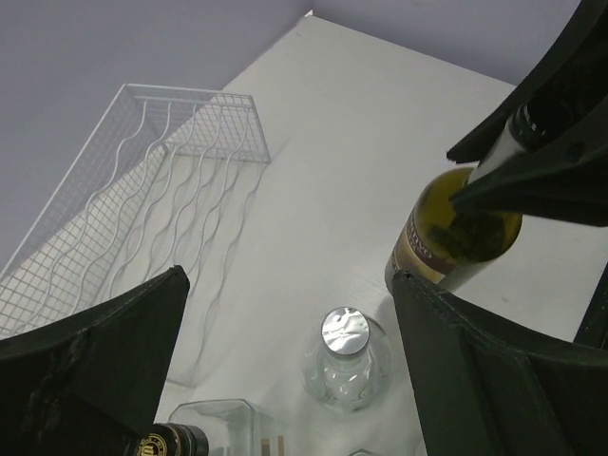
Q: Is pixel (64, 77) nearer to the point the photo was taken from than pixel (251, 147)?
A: yes
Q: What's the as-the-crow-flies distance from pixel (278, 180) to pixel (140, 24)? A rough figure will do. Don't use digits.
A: thirty-one centimetres
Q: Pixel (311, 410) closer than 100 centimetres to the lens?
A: yes
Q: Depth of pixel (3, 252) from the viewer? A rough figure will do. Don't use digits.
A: fifty-six centimetres
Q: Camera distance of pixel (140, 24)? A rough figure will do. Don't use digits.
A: fifty-five centimetres
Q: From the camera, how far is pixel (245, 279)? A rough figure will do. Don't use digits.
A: fifty-three centimetres
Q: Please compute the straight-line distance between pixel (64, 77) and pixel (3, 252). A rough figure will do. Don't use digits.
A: twenty-eight centimetres
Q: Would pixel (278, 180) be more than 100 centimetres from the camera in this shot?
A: no
